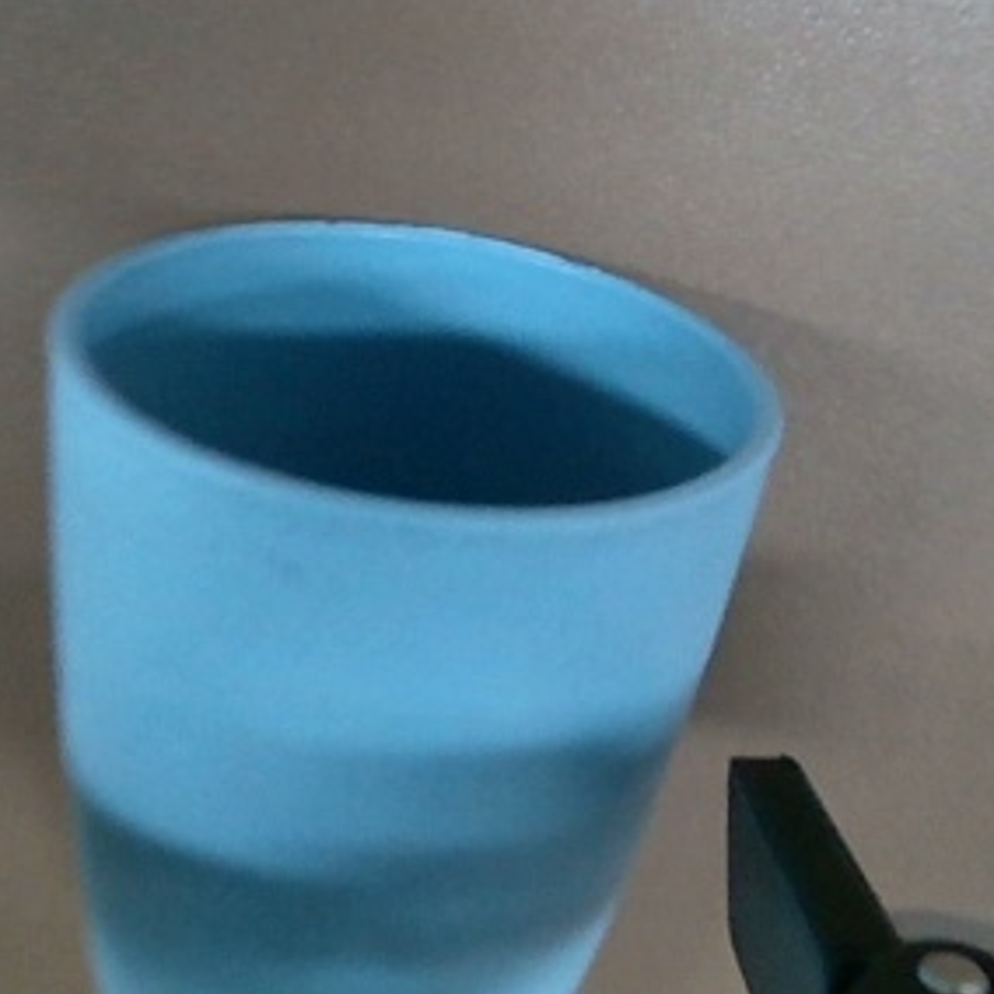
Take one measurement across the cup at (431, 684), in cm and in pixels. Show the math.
Actual size ≈ 6.7 cm
Edges: (57, 684), (694, 684)
Apparent size = 694 − 57 = 637 px
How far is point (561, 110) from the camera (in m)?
0.17
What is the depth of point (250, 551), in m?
0.12
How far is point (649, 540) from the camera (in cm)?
12.6
